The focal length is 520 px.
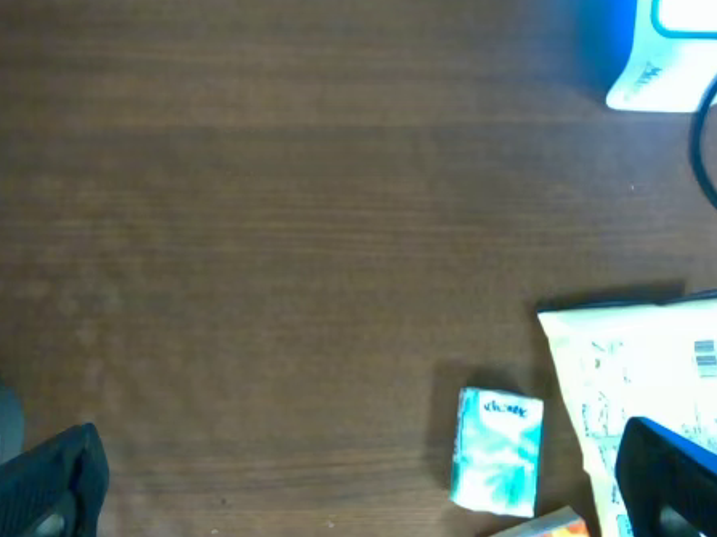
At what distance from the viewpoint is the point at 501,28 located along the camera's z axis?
16.57 inches

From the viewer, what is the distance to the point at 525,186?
399 millimetres

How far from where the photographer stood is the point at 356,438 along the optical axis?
0.368 meters

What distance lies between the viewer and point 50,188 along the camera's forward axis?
39.8 cm

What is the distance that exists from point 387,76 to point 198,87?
15.0 centimetres

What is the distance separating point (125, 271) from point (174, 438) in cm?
12.6

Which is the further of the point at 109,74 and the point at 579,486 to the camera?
the point at 109,74

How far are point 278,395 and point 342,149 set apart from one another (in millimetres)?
190

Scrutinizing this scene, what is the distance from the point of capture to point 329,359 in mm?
377

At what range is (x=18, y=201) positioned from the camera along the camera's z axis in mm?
396

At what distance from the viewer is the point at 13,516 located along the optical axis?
0.235 feet

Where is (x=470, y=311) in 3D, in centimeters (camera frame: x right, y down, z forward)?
(8.3, 3.2, 38.3)

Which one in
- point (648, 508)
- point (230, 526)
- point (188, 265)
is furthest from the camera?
point (188, 265)

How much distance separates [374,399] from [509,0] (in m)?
0.339

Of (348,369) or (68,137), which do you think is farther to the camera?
(68,137)

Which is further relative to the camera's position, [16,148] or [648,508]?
[16,148]

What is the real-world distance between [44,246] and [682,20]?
0.483 metres

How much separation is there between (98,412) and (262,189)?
198mm

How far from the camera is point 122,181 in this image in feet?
1.310

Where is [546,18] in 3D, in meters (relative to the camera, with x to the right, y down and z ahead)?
(0.155, -0.206, 0.423)

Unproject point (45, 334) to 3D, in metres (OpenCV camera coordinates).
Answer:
(-0.227, 0.048, 0.379)

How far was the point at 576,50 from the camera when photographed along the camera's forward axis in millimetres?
418

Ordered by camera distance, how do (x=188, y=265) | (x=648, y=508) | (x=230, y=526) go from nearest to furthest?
(x=648, y=508)
(x=230, y=526)
(x=188, y=265)
